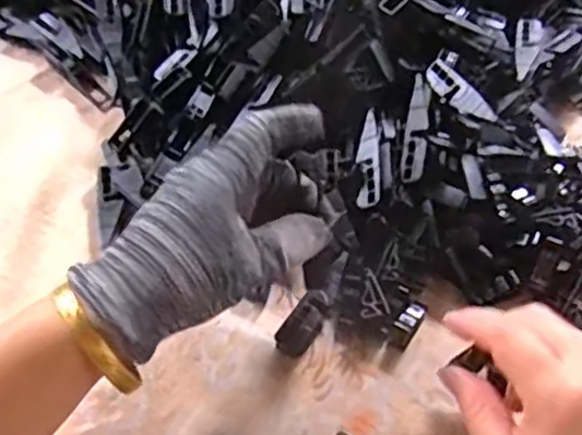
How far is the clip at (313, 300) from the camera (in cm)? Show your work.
Edges: (348, 252), (277, 350)
True span ≈ 6.5 cm
Span in pixels = √((348 − 277)² + (350 − 252)²) = 121 px
Focal length ≈ 680 px
Distance = focal length × true span / span in pixels = 680 × 6.5 / 121 = 36.5 cm
